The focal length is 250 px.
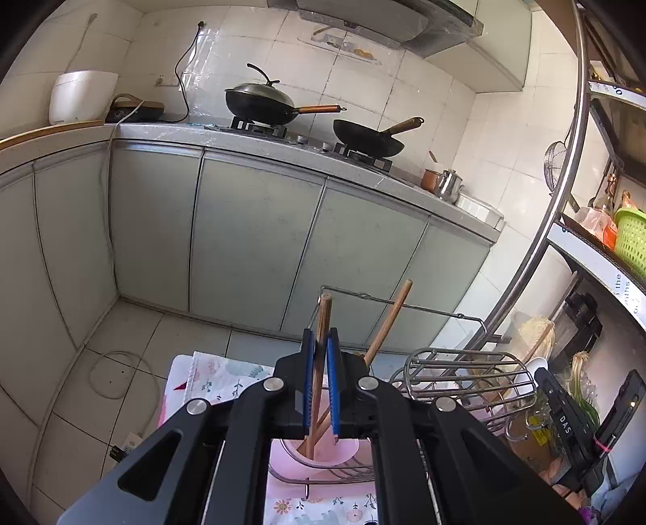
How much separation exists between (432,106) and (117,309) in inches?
74.77

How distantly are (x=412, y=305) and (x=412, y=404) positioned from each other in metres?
1.00

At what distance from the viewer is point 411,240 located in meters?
0.85

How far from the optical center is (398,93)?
102.1 centimetres

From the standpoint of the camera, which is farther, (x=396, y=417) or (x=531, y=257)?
(x=531, y=257)

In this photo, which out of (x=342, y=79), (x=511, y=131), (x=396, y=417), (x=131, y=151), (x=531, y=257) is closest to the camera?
(x=396, y=417)

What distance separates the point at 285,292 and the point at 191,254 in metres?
0.37

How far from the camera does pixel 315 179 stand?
716 mm

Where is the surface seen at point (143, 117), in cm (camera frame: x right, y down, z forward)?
(-75.5, -66.6, 69.8)

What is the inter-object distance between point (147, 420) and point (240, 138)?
919 mm

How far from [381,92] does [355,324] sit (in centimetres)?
117.1

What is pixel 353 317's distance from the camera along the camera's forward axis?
1.02 m

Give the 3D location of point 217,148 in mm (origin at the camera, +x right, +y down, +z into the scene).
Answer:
(-308, -374, 628)

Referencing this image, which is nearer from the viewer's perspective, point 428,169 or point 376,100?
point 376,100

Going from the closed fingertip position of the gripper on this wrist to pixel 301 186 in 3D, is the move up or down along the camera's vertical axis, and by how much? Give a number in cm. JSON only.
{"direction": "up", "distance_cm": 30.0}

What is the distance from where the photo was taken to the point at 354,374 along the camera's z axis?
8.8cm

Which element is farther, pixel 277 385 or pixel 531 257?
pixel 531 257

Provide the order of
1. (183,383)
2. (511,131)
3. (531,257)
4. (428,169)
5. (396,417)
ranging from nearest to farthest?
(396,417) → (183,383) → (531,257) → (511,131) → (428,169)

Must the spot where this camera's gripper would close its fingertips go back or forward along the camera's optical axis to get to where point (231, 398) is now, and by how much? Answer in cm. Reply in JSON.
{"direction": "forward", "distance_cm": 17.0}

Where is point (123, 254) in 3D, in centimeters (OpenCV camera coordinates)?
(-78.4, -7.9, 75.7)

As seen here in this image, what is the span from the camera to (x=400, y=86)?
1.00 metres

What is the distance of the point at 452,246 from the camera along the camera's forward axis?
2.891ft

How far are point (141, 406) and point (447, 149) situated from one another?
6.160ft

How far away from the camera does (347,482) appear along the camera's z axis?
0.21 metres

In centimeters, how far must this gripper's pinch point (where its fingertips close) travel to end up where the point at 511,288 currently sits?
50.4

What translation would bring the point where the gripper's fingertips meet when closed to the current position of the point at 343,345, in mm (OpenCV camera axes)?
(105, 295, 986)

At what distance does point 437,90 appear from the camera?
3.291 ft
